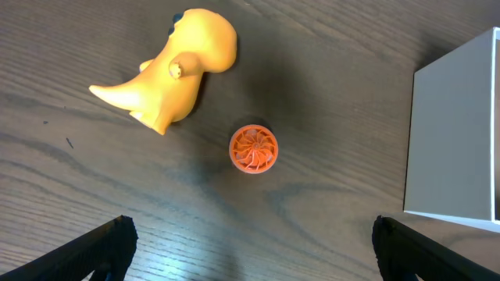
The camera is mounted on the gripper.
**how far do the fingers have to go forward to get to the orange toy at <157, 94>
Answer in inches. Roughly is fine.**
6

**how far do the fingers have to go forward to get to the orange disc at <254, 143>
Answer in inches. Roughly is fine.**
6

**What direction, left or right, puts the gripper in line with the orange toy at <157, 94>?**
left

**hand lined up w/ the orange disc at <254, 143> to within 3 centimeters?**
no

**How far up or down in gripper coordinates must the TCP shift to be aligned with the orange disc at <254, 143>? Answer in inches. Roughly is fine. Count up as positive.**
-2

